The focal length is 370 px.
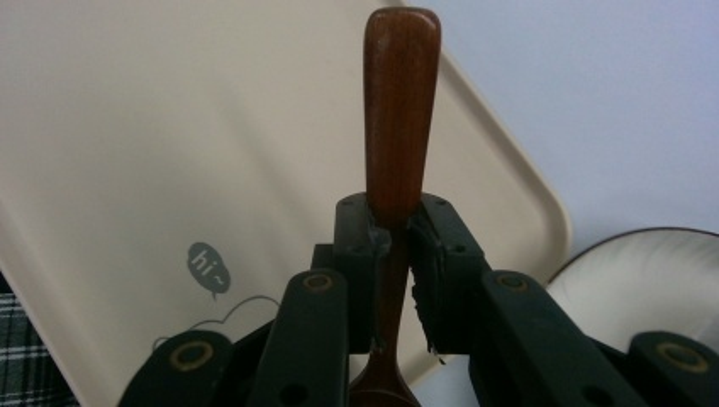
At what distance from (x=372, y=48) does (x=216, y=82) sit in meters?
0.179

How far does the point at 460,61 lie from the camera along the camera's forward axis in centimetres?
22.6

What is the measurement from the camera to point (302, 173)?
0.215m

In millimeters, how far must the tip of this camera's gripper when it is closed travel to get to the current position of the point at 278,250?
113

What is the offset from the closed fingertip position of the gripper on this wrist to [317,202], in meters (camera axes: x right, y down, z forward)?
(-0.032, -0.007, 0.100)

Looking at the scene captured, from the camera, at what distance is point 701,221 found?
0.218 meters

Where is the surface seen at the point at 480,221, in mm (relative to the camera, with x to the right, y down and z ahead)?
(70, 11, 212)

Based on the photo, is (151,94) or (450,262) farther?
(151,94)

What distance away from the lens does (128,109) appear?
0.718 feet

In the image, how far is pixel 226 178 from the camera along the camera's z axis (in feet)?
0.702

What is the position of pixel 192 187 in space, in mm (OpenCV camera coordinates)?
(-97, -9, 213)

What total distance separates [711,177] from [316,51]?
0.250 m

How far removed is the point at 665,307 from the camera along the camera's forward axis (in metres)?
0.202

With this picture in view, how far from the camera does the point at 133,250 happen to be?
0.686ft

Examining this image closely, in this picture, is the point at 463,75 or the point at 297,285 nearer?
the point at 297,285

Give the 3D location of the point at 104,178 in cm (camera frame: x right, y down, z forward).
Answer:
(-14.9, -1.4, 21.4)

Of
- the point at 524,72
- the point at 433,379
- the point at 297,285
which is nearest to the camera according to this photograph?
the point at 297,285

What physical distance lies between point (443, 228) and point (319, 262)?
0.030 meters

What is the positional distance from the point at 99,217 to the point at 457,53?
0.234 meters

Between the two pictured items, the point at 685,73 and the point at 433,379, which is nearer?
the point at 433,379

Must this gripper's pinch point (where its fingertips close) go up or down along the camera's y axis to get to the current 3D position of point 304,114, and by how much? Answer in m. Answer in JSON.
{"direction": "up", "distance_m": 0.059}

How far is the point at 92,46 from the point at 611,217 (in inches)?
12.99

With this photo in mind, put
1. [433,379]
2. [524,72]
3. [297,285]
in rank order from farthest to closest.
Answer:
[524,72]
[433,379]
[297,285]

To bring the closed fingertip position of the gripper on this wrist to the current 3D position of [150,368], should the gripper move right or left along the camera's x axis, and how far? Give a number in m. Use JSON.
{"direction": "left", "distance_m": 0.039}

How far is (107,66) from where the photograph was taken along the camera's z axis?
222mm

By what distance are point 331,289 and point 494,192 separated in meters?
0.169

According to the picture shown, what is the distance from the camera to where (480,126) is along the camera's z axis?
217 mm
